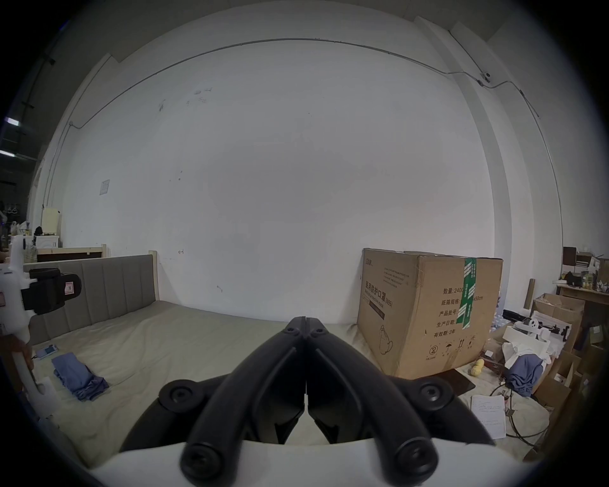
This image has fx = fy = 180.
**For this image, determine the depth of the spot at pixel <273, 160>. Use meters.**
Roughly 1.099 meters from the viewpoint.

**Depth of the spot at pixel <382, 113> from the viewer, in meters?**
Estimated at 1.081 meters.

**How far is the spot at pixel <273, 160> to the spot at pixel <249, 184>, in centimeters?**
Estimated: 22.3 centimeters.

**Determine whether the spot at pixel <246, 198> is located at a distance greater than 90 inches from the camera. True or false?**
False.

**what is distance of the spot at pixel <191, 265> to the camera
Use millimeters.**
About 1107 millimeters.

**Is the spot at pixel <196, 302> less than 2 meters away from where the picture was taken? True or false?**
True.

